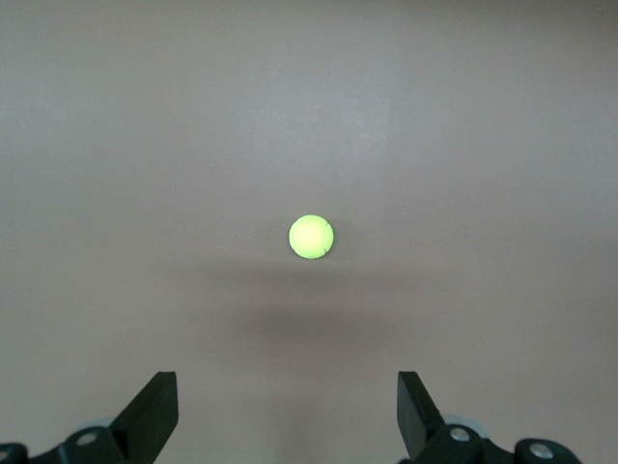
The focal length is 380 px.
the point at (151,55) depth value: 565 millimeters.
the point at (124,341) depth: 629 millimeters.
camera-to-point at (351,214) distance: 588 millimeters.
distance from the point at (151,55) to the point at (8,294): 462 millimeters.
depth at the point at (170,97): 572 millimeters.
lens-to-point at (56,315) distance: 627 millimeters.
